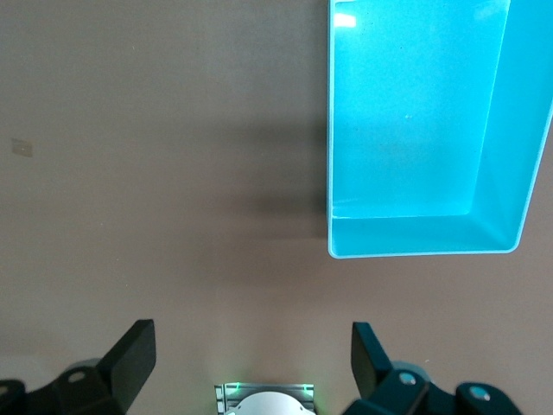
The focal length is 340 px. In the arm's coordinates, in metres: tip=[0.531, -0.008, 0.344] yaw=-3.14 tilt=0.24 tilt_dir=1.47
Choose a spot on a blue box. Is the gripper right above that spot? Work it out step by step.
Blue box: pixel (514, 173)
Spot straight below the gripper: (274, 166)
Offset right in the image: about 0.300 m
Offset up in the image: about 0.009 m (as if seen from straight overhead; perspective puts the point's pixel below the landing spot)
Image right, in the arm's axes = (cos(yaw), sin(yaw)) = (cos(-3.14), sin(-3.14)) = (-1.000, -0.002)
Image up, in the arm's axes = (-sin(yaw), cos(yaw)) = (0.002, -1.000)
Move = offset right * image right + offset up * image up = 0.300 * (-1.000, -0.002) + 0.009 * (0.002, -1.000) = (-0.300, -0.010) m
New position = tip + move = (0.531, -0.008) + (-0.300, -0.010) = (0.231, -0.018) m
Length of the move = sqrt((-0.300)^2 + (-0.010)^2) = 0.300 m
Lined up (within 0.02 m)? 0.300 >= 0.02, so no
